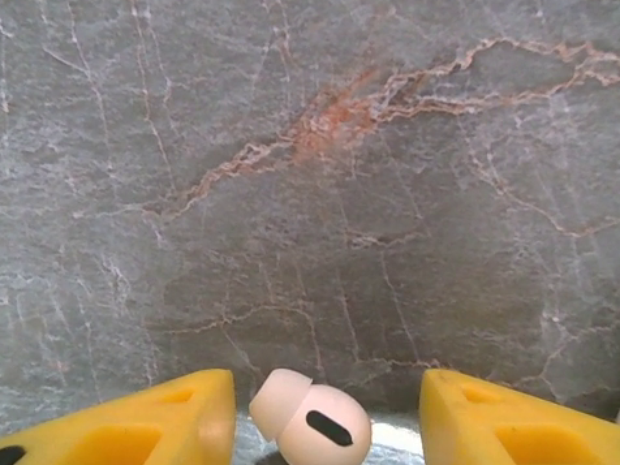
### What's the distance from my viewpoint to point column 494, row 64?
Seen from the camera, point column 494, row 64 lies at a depth of 0.082 meters.

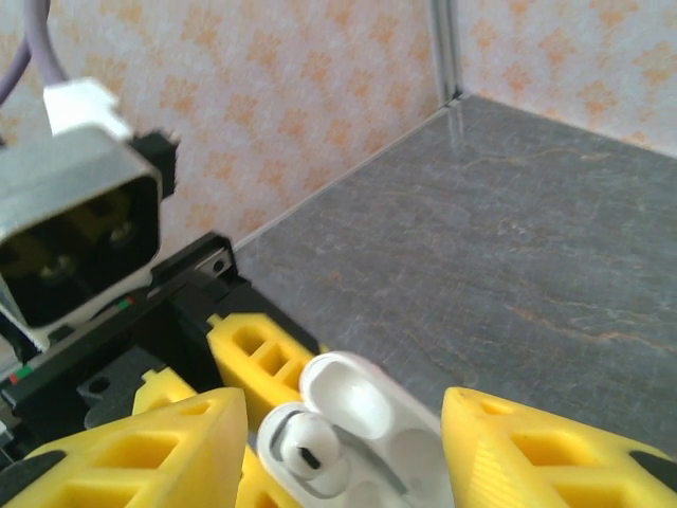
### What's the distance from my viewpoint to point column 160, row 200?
Seen from the camera, point column 160, row 200 lies at a depth of 0.114 meters.

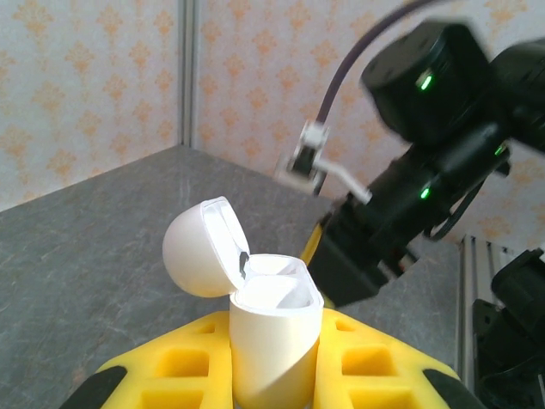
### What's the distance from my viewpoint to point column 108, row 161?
Seen from the camera, point column 108, row 161 lies at a depth of 0.744 meters.

